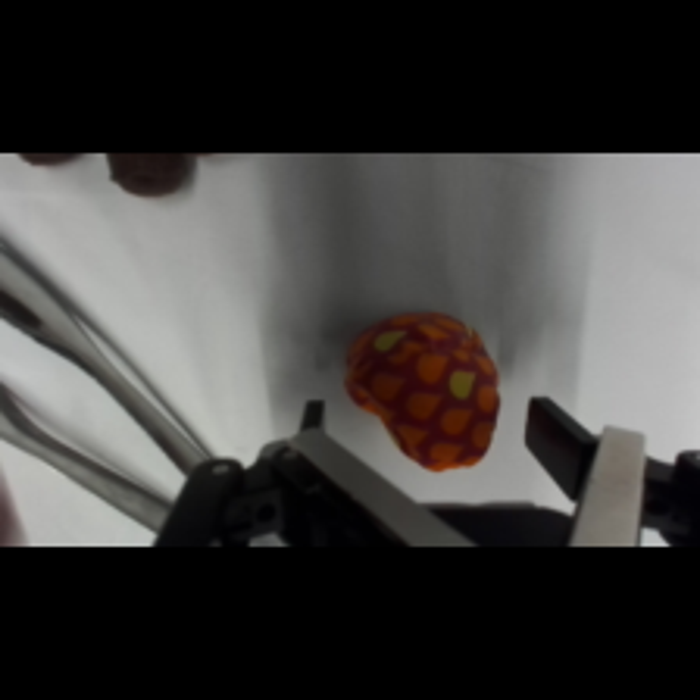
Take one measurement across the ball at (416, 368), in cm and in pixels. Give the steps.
Actual size ~ 6.1 cm
Edge pixels: (374, 326), (489, 441)
Apparent size = sqrt((489 - 374)**2 + (441 - 326)**2) = 163 px
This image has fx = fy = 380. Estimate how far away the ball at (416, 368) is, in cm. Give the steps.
Depth = focal length * actual size / apparent size = 380 * 6.1 / 163 = 14.2 cm
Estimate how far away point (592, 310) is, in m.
0.176
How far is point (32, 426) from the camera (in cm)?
18.4
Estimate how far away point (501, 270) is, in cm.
17.0
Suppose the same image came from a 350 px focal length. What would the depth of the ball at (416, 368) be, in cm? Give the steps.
Depth = focal length * actual size / apparent size = 350 * 6.1 / 163 = 13.1 cm
